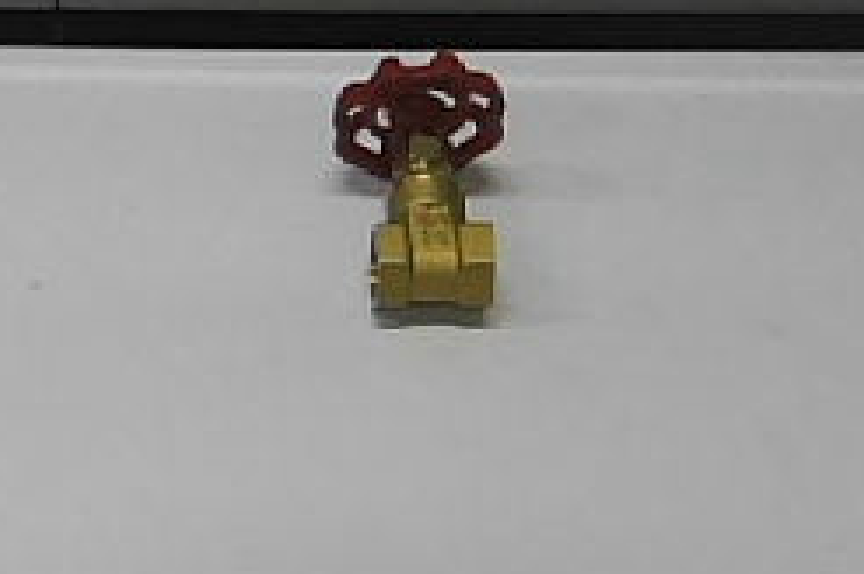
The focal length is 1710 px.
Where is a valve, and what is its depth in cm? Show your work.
Location: (418, 124)
Endpoints: (416, 65), (426, 313)
Size in pixels = √((426 − 416)² + (313 − 65)²) = 248 px
Physical size ≈ 7.1 cm
Depth = focal length × physical size / size in pixels = 1710 × 7.1 / 248 = 49.0 cm
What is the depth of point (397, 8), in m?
0.574
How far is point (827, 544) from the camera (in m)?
0.439
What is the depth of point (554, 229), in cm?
51.7
